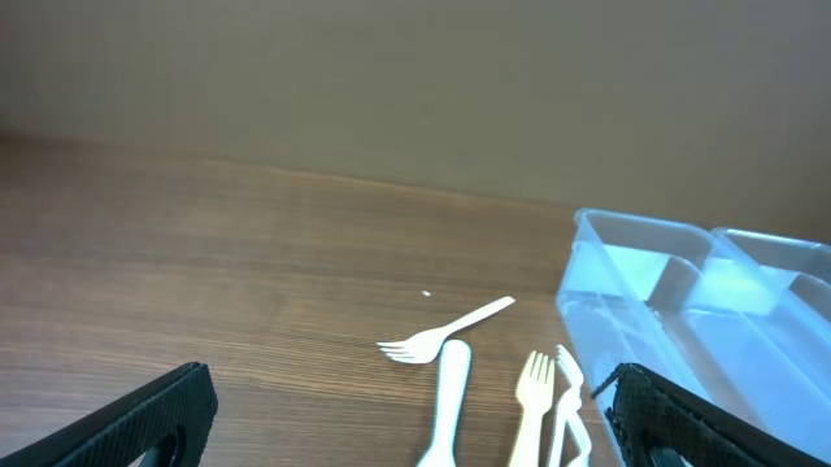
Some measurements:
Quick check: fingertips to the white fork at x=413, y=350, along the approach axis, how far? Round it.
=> 19 centimetres.
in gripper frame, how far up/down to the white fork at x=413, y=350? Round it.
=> Down: 16 centimetres.
